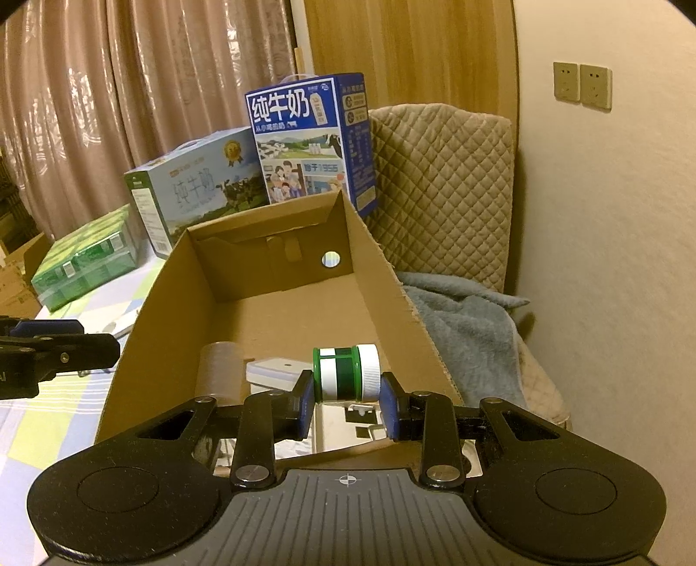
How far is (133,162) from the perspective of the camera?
48.55 inches

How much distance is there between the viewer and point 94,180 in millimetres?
1235

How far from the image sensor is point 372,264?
30.5 cm

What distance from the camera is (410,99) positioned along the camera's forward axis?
0.611 meters

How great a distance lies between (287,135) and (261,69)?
0.982 m

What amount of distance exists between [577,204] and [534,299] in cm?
32.2

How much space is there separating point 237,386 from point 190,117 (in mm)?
1456

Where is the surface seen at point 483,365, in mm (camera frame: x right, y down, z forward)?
(280, 132, 628)

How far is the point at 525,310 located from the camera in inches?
33.93

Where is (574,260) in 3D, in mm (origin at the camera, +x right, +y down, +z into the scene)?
(517, -95, 608)

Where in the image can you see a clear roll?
[220,368]

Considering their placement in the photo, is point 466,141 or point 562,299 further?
point 562,299

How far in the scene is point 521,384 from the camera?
1.996 ft

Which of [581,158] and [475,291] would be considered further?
[475,291]

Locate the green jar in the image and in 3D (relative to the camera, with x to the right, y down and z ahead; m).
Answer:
[345, 372], at (-0.001, 0.031, 0.144)

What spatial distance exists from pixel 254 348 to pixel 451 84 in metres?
0.687

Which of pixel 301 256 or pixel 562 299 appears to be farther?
pixel 562 299

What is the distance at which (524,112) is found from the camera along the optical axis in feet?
2.059

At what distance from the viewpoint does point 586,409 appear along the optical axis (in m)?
0.610
